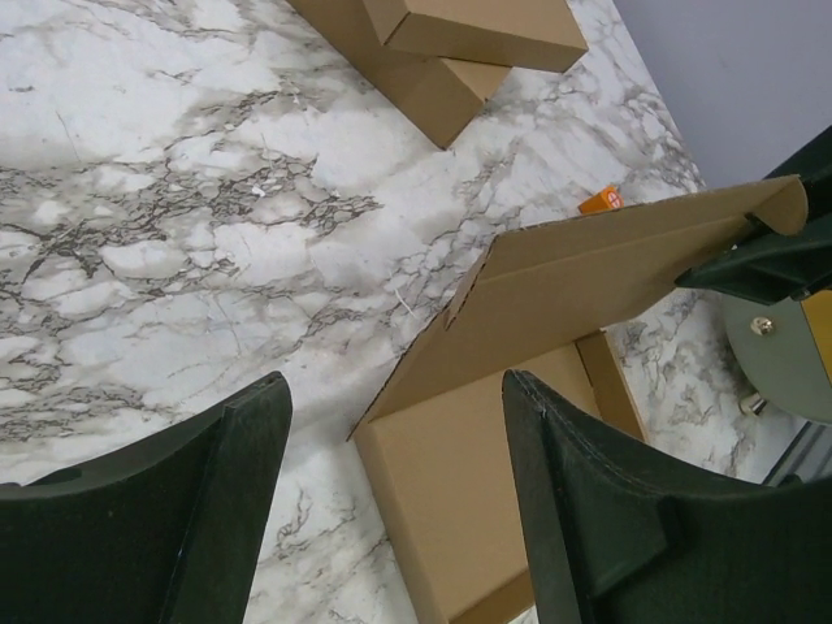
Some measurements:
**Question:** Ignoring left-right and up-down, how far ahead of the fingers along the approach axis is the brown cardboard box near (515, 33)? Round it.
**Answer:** ~13 inches

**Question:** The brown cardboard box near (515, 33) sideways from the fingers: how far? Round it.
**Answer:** right 3 inches

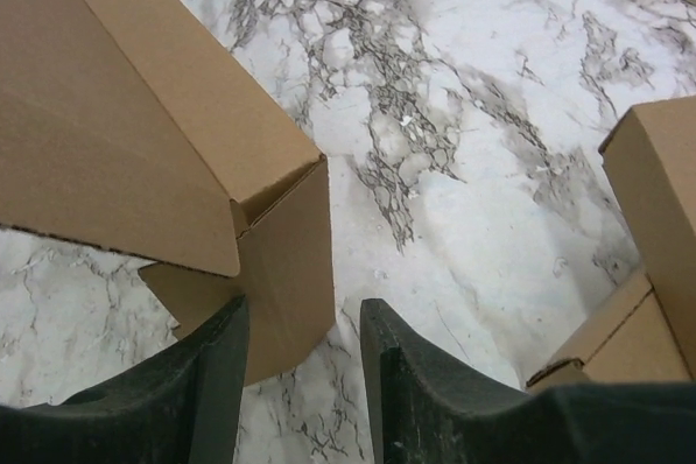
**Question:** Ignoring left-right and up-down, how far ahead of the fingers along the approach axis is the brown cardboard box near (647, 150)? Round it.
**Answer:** ~2 inches

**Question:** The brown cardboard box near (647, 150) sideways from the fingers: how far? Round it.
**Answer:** right 5 inches

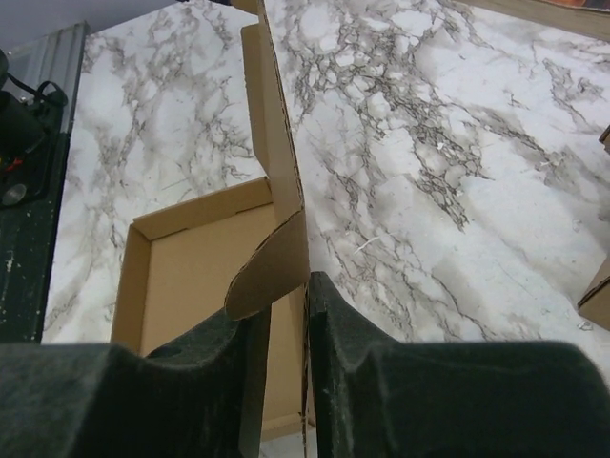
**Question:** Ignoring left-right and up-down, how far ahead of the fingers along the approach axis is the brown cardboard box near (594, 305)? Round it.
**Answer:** ~1 inch

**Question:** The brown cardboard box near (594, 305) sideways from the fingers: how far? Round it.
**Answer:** right 7 inches

